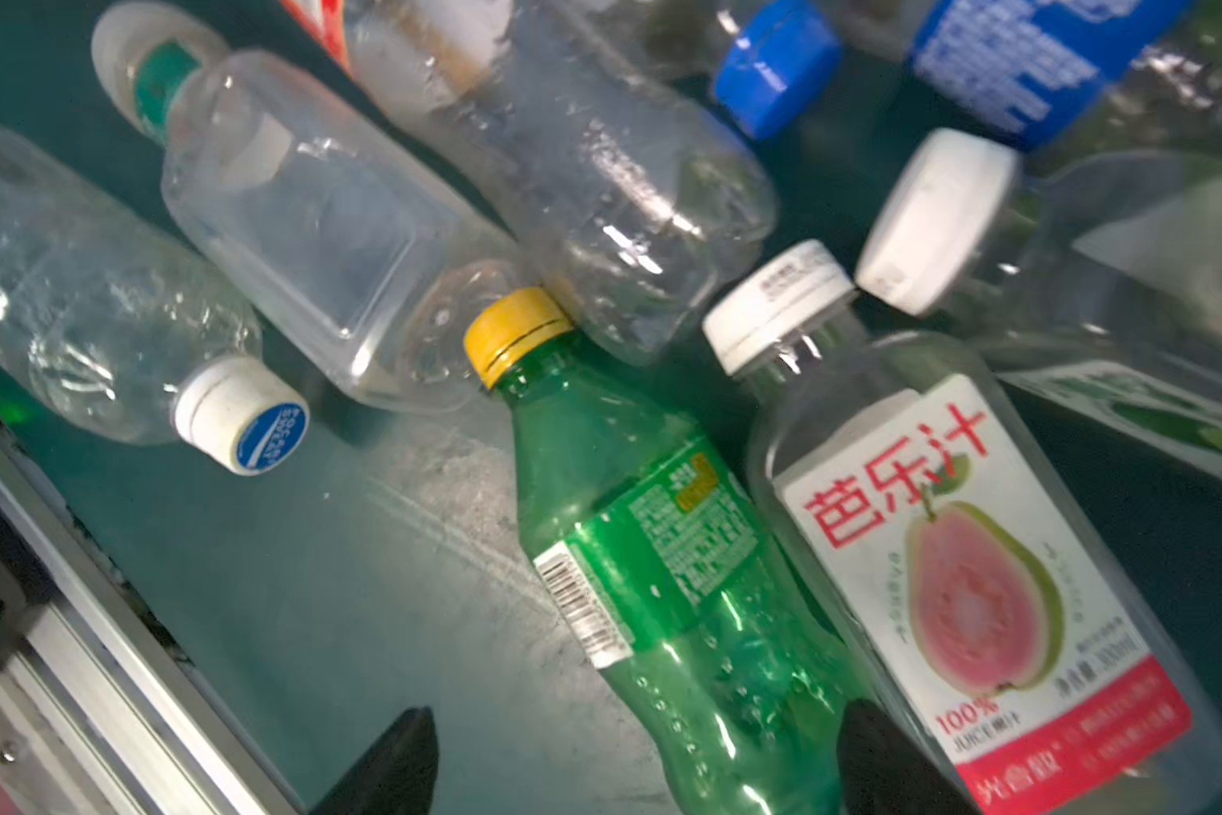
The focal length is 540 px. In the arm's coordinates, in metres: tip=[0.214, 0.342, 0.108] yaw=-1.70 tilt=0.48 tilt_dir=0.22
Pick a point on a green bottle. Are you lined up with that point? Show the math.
Green bottle: pixel (681, 582)
Where the gripper would land: (642, 650)
Gap right in the image ≈ 0.009 m
Gap up in the image ≈ 0.016 m
Image right, in the arm's axes = (cos(yaw), sin(yaw)) = (cos(-1.70), sin(-1.70)) = (-0.129, -0.992)
Image up, in the arm's axes = (-sin(yaw), cos(yaw)) = (0.992, -0.129)
Move = gap right · image right + gap up · image up = 0.009 · (-0.129, -0.992) + 0.016 · (0.992, -0.129) = (0.015, -0.011) m
Goal = tip + move = (0.214, 0.342) + (0.015, -0.011) = (0.229, 0.331) m
Distance to move = √(0.015² + (-0.011)²) = 0.019 m
Lined up (within 0.02 m)? 0.019 < 0.02, so yes
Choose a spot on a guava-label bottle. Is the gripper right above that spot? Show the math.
Guava-label bottle: pixel (956, 582)
Where the gripper would land: (642, 650)
Gap right in the image ≈ 0.075 m
Gap up in the image ≈ 0.016 m
Image right, in the arm's axes = (cos(yaw), sin(yaw)) = (cos(-1.70), sin(-1.70)) = (-0.129, -0.992)
Image up, in the arm's axes = (-sin(yaw), cos(yaw)) = (0.992, -0.129)
Move = gap right · image right + gap up · image up = 0.075 · (-0.129, -0.992) + 0.016 · (0.992, -0.129) = (0.006, -0.076) m
Goal = tip + move = (0.214, 0.342) + (0.006, -0.076) = (0.220, 0.266) m
Distance to move = √(0.006² + (-0.076)²) = 0.076 m
Lined up (within 0.02 m)? 0.076 ≥ 0.02, so no
